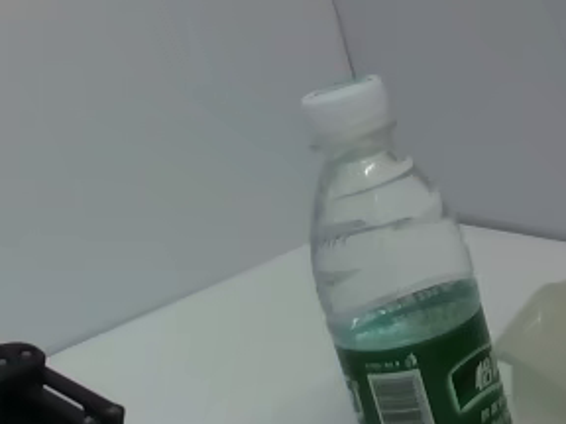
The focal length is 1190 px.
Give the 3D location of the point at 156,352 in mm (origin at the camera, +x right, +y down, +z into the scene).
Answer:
(-85, 95, 795)

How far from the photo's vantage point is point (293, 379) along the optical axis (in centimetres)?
67.7

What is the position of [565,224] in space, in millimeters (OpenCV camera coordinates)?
(172, 9, 759)

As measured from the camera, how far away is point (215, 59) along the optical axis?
0.888 metres

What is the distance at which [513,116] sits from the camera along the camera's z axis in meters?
0.768

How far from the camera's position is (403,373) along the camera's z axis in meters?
0.457

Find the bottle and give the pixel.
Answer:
(413, 340)

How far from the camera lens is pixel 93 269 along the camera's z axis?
866mm

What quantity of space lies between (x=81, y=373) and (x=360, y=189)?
0.399m

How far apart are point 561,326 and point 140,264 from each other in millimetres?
422

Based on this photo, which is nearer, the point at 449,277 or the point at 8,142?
the point at 449,277

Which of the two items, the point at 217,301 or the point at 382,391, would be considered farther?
the point at 217,301

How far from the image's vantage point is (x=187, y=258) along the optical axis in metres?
0.898

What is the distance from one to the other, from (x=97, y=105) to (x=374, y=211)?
439 millimetres

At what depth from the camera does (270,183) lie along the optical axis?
921mm

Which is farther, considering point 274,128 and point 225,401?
point 274,128

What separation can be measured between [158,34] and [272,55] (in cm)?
9.3

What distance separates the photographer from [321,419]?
0.616m
